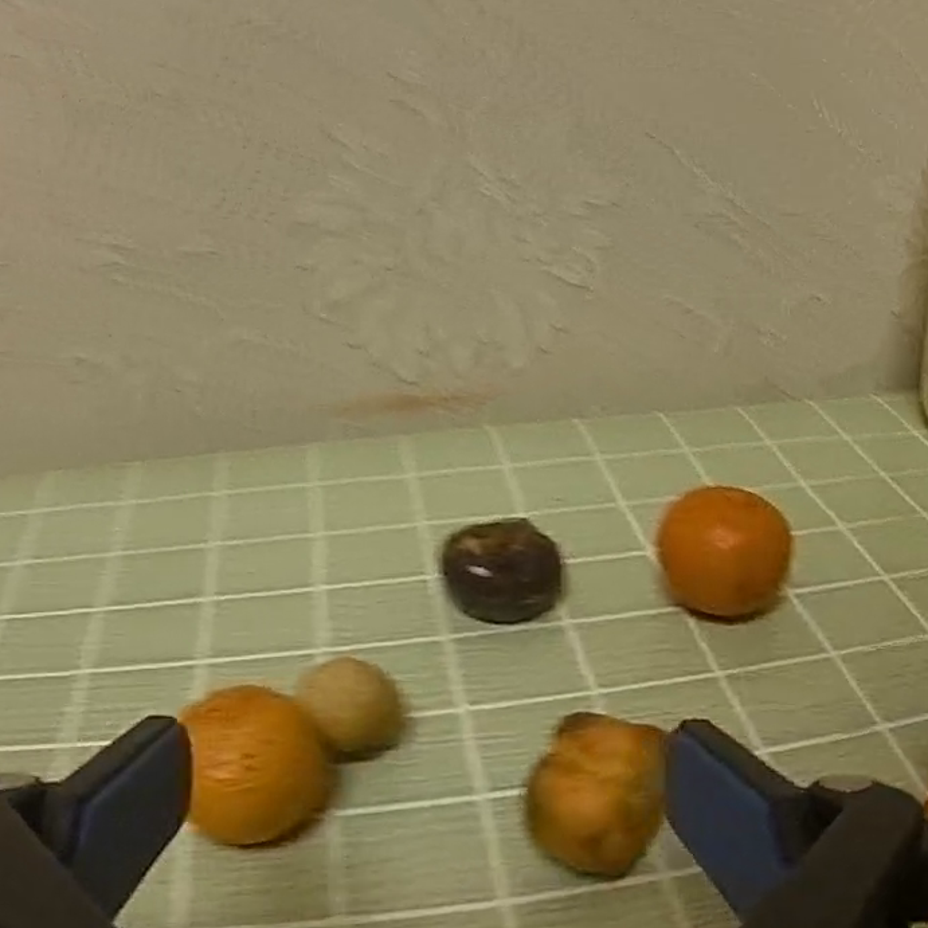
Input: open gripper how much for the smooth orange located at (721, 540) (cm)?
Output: About 4.2 cm.
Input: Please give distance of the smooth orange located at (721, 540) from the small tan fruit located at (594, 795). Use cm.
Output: About 11.1 cm.
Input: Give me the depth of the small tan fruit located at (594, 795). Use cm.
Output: About 20.8 cm.
